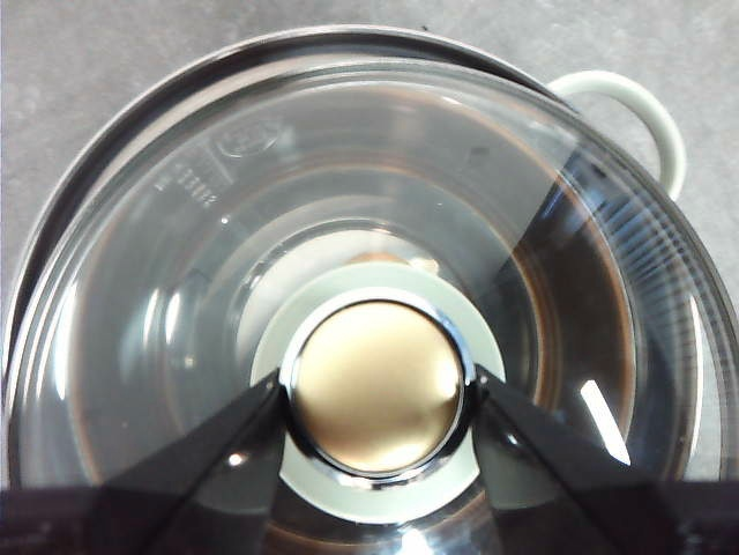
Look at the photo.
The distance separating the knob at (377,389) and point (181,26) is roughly 12.3 in.
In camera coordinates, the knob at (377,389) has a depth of 5.0 in.
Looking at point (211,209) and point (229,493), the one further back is point (211,209).
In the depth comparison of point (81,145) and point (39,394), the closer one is point (39,394).
